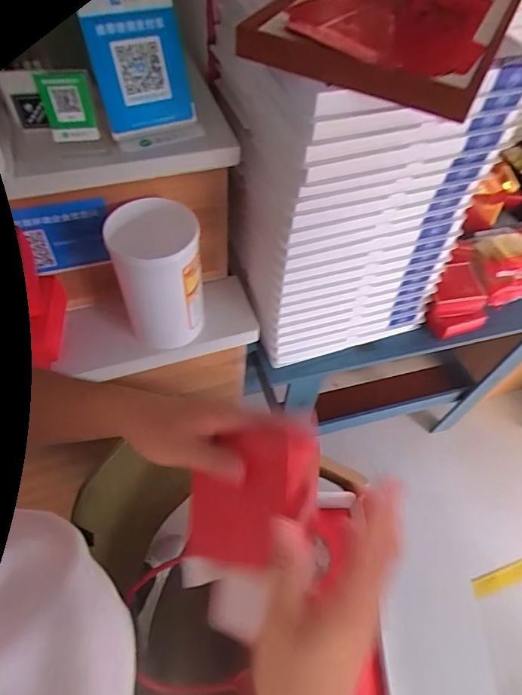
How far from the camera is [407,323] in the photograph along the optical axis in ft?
2.895

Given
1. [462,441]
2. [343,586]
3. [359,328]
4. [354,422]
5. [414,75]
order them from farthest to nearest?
[462,441]
[354,422]
[359,328]
[414,75]
[343,586]

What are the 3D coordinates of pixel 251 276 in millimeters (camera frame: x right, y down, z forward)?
(-18, -135, 832)

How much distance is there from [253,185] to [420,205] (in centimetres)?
25.4

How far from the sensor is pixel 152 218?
0.584 meters

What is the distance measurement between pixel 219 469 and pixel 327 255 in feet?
1.391

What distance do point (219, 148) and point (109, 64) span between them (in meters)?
0.149

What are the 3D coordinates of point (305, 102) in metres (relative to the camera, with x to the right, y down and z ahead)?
(0.046, -0.249, 0.446)

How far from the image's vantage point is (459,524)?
1484 mm

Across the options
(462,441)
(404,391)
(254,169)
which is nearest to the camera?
(254,169)

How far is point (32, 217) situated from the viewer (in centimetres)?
59.0

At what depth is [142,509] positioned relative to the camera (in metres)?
0.646

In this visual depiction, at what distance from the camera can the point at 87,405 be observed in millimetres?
361

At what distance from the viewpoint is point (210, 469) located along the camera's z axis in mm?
329

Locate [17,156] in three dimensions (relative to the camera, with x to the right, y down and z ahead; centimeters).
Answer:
(-27.9, -21.9, 50.5)

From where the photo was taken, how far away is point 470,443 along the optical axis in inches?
61.52

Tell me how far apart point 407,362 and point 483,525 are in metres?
0.594

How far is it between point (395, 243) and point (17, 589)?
2.098 ft

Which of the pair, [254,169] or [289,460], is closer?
[289,460]

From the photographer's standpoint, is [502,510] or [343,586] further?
[502,510]

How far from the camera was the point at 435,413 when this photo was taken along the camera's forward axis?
1.441 m

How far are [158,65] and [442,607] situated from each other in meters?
1.658
